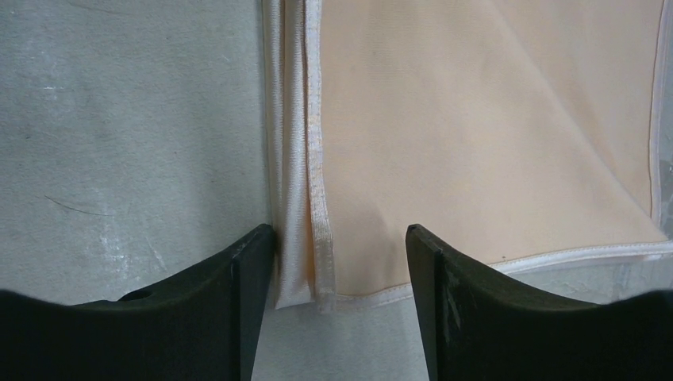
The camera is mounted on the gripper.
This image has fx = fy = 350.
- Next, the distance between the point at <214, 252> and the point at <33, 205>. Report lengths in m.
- roughly 0.067 m
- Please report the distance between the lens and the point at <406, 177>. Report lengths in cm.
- roughly 17.0 cm
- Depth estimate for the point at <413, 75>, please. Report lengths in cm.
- roughly 16.5 cm
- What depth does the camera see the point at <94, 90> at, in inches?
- roughly 5.0 in
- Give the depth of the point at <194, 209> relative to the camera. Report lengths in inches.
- roughly 5.6 in
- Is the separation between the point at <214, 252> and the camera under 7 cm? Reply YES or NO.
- NO
